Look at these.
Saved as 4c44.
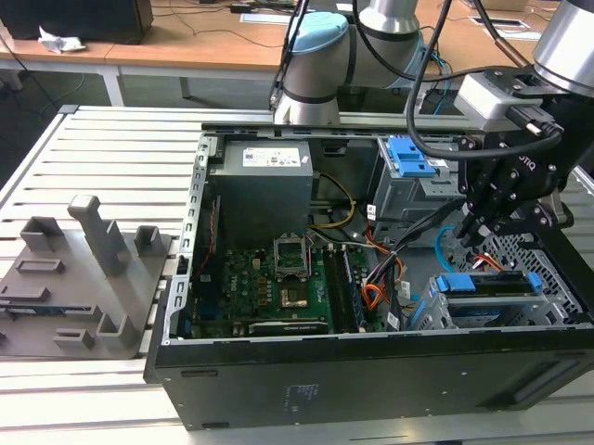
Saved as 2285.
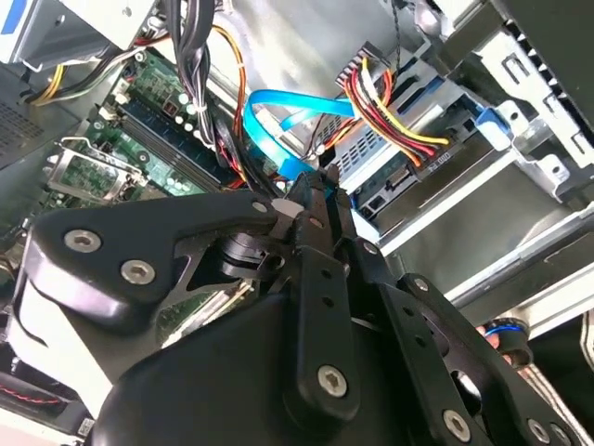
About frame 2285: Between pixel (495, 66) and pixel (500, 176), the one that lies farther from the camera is pixel (500, 176).
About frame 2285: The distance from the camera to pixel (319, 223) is 0.12 metres.
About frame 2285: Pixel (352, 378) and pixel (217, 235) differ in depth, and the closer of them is pixel (352, 378).
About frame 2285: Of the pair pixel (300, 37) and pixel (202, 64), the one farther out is pixel (300, 37).
